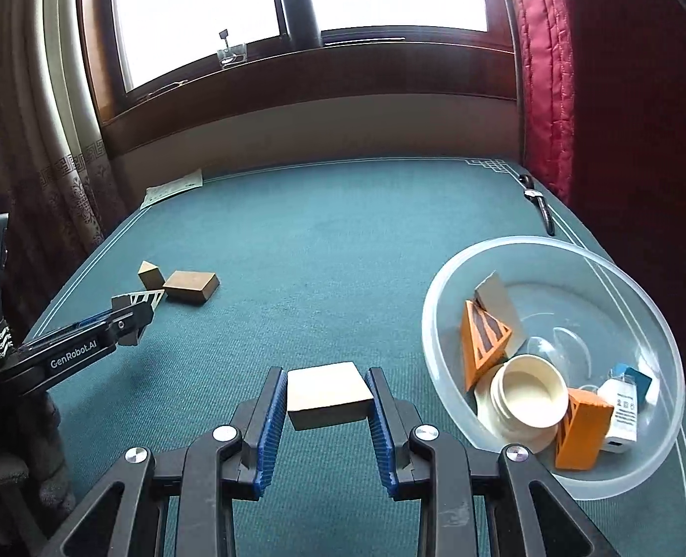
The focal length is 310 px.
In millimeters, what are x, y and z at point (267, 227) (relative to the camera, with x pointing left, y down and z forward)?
(96, -66, 380)

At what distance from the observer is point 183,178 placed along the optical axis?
614 millimetres

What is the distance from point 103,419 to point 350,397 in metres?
0.23

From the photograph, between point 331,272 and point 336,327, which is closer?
point 336,327

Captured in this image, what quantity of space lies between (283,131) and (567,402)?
657 millimetres

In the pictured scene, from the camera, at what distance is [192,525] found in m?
0.04

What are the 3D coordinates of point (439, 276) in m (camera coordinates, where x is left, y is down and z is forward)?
(-0.072, -0.002, 0.222)

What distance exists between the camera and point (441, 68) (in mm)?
486

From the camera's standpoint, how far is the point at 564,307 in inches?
8.73

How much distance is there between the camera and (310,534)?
0.391ft

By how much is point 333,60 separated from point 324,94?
7.8cm

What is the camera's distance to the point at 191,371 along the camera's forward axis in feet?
0.70

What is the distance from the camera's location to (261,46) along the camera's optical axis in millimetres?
538

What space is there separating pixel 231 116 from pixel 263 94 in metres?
0.09

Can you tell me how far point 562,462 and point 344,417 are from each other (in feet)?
0.48

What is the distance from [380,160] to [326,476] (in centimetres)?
51.9

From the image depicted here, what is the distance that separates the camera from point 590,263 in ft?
0.72

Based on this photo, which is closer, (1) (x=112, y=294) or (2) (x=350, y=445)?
(2) (x=350, y=445)

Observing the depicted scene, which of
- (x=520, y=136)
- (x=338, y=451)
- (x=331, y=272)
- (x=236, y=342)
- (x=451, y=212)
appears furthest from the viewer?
(x=520, y=136)

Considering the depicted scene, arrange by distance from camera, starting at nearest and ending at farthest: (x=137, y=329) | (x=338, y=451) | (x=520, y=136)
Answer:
(x=338, y=451), (x=137, y=329), (x=520, y=136)

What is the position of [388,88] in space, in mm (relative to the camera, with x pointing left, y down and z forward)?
(-94, -384, 526)

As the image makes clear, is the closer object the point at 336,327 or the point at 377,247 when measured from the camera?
the point at 336,327

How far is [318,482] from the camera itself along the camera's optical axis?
0.14 meters
